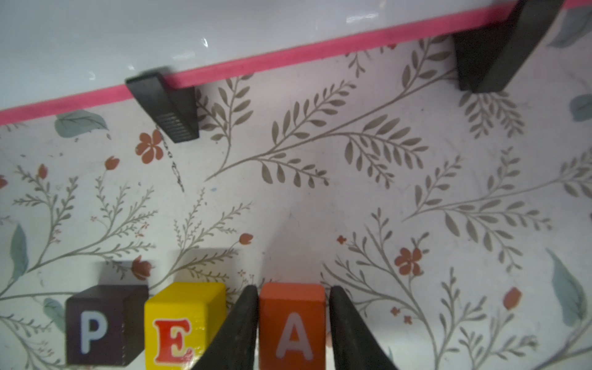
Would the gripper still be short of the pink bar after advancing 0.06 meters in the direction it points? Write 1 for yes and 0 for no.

0

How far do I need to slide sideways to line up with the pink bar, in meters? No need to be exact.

Looks like 0.07 meters to the right.

